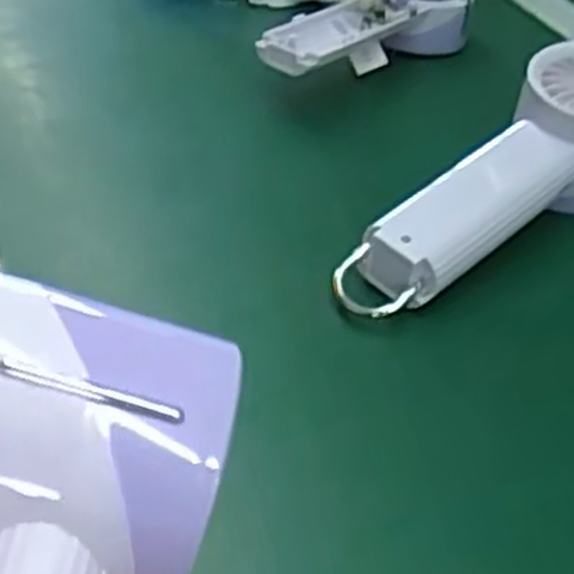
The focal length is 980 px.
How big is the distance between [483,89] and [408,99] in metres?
0.053

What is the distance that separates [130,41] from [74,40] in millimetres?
37

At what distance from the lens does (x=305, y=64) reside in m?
0.539

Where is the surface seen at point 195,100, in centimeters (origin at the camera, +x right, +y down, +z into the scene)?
(-5.3, -10.7, 56.0)

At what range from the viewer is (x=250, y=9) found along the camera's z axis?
68.1 cm

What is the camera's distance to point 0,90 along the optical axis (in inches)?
22.63

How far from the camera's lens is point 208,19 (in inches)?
26.89

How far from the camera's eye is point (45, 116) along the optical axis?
0.550 m

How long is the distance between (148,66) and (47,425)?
442mm

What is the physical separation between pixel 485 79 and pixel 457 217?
0.238 meters

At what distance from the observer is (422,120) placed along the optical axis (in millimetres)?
588

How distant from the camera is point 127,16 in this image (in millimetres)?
674

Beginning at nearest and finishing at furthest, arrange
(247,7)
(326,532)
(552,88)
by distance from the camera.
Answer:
(326,532), (552,88), (247,7)

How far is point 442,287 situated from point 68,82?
0.282 meters

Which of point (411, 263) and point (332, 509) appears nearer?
point (332, 509)

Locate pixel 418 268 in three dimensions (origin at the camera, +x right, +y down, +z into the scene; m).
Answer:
(0.054, -0.008, 0.412)

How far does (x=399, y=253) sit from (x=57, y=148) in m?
0.217

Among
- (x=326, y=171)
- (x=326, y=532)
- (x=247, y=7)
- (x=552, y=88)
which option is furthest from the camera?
(x=247, y=7)

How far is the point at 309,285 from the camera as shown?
0.436 meters

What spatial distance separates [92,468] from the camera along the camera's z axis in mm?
194

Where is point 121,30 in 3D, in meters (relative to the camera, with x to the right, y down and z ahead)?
(-0.111, -0.172, 0.650)

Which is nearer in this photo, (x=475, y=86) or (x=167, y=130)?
(x=167, y=130)
